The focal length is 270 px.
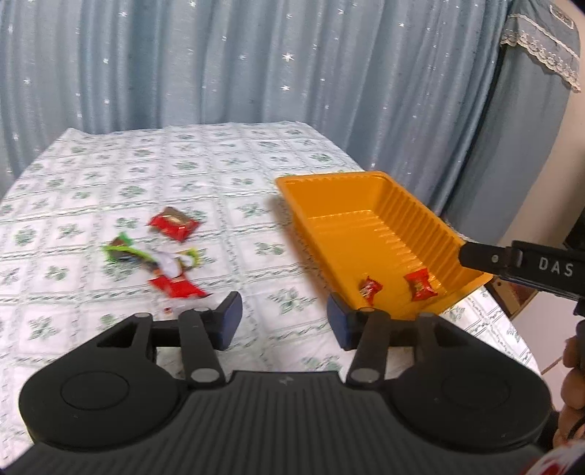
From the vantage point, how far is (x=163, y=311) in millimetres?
268

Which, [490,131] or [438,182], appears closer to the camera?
[490,131]

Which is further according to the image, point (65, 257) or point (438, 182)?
point (438, 182)

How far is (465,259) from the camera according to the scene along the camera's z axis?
17.4 cm

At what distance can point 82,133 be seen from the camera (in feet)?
1.964

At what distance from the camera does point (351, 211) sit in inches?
18.25

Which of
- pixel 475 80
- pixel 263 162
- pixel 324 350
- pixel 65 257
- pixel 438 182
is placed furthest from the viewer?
pixel 438 182

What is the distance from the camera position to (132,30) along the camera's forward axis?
0.527 m

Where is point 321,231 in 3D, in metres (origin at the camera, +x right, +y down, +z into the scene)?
(0.054, -0.001, 0.413)

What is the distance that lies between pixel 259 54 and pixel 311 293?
74.3 centimetres

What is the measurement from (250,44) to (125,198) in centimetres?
60.7

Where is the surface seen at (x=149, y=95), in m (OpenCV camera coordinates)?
(-0.415, -0.417, 0.686)

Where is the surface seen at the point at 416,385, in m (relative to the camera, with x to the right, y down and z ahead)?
(0.031, 0.037, 0.052)

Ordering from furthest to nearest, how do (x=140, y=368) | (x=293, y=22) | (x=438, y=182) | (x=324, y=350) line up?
(x=438, y=182), (x=293, y=22), (x=324, y=350), (x=140, y=368)

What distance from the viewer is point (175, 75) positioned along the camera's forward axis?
62.3cm

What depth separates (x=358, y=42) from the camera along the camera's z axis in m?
0.777

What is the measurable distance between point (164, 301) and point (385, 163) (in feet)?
3.901

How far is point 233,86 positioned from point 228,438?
0.883 m

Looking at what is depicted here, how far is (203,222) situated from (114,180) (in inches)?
9.02

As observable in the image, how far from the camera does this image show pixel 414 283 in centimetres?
33.4

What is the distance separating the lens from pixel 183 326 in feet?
0.280

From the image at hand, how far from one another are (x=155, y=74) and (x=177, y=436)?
0.881 metres

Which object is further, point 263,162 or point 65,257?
point 263,162
